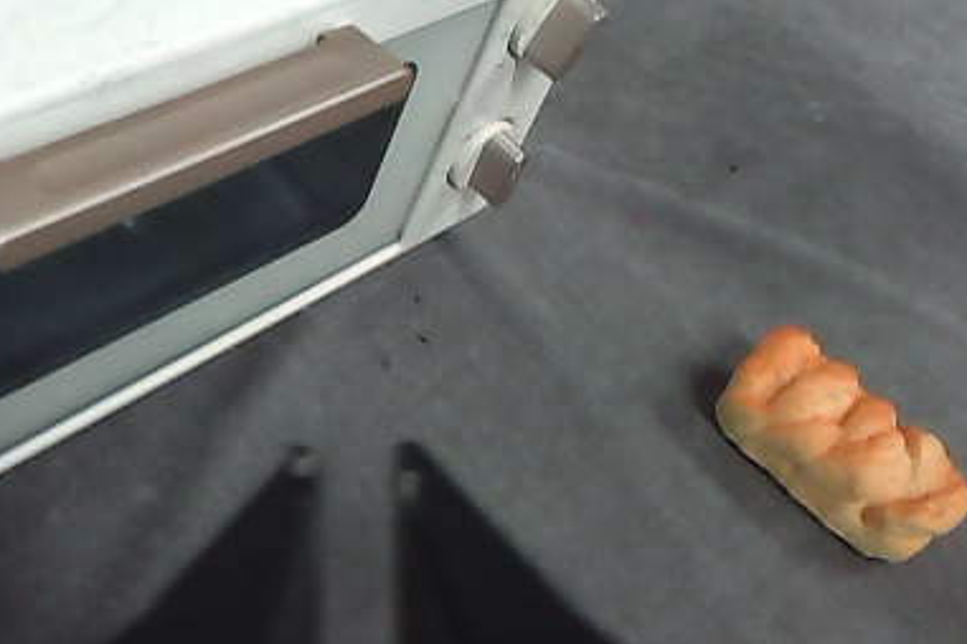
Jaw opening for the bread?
roughly 5.8 centimeters

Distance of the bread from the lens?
roughly 48.2 centimeters

